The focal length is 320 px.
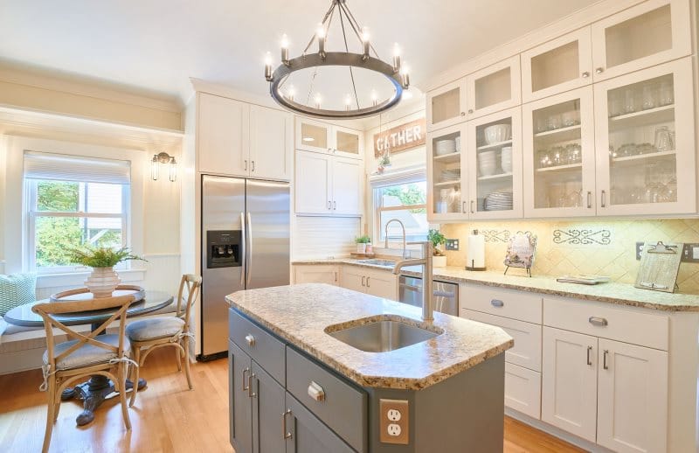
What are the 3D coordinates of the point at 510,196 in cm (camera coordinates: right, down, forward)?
(128, -24, 256)

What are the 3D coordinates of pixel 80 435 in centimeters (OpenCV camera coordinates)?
(-173, 135, 207)

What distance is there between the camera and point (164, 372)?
3.03m

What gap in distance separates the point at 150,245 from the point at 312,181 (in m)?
1.99

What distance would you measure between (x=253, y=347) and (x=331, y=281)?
2.33 m

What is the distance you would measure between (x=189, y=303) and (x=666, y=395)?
3113mm

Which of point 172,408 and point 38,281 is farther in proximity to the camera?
point 38,281

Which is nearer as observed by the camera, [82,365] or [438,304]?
[82,365]

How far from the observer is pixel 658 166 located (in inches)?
74.7

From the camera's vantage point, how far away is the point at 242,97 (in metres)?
3.41

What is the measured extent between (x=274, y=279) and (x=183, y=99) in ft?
7.26

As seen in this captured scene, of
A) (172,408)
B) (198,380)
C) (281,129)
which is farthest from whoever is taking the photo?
(281,129)

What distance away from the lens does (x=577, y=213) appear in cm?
216

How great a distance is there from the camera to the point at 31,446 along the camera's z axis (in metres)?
1.96

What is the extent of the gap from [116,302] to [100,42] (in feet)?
6.66

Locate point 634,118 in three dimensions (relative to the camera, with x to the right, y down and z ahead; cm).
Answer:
(176, -66, 198)

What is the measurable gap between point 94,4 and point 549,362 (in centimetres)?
369

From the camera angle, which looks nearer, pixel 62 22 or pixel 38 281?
pixel 62 22

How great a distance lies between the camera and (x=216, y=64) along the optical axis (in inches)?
112

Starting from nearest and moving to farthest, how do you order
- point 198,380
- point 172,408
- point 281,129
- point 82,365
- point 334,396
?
point 334,396 < point 82,365 < point 172,408 < point 198,380 < point 281,129

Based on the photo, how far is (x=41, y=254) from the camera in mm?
3195

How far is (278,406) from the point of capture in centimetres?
131

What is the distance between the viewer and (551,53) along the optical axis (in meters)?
2.33
